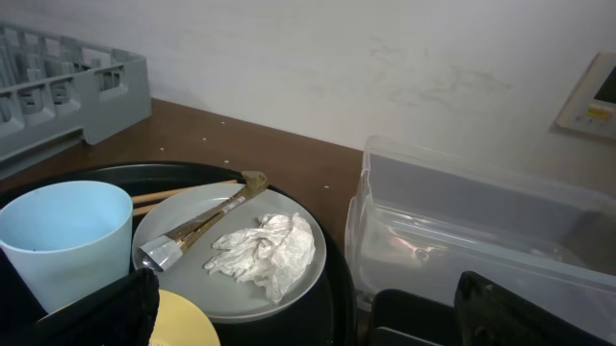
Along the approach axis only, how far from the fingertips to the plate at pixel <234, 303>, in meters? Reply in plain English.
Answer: Looking down the gripper's axis, the fingertips are behind the plate at pixel <234, 303> by 0.127 meters.
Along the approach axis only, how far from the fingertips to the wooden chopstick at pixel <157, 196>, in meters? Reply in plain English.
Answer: Looking down the gripper's axis, the fingertips are behind the wooden chopstick at pixel <157, 196> by 0.245 meters.
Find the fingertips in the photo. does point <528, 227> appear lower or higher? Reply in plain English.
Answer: Point <528, 227> is higher in the photo.
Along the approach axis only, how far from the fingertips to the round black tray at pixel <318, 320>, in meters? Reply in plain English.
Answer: Looking down the gripper's axis, the fingertips are behind the round black tray at pixel <318, 320> by 0.122 meters.
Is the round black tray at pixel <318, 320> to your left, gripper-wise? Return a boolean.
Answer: false
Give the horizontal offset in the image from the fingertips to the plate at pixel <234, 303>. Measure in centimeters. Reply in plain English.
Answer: The left/right displacement of the plate at pixel <234, 303> relative to the tool tip is 6.3 centimeters left.
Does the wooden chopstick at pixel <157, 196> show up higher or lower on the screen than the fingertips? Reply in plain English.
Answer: The wooden chopstick at pixel <157, 196> is higher in the 2D image.
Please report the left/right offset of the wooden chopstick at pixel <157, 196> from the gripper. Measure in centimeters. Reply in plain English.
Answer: Compared with the fingertips, the wooden chopstick at pixel <157, 196> sits off to the side by 17.4 centimeters left.
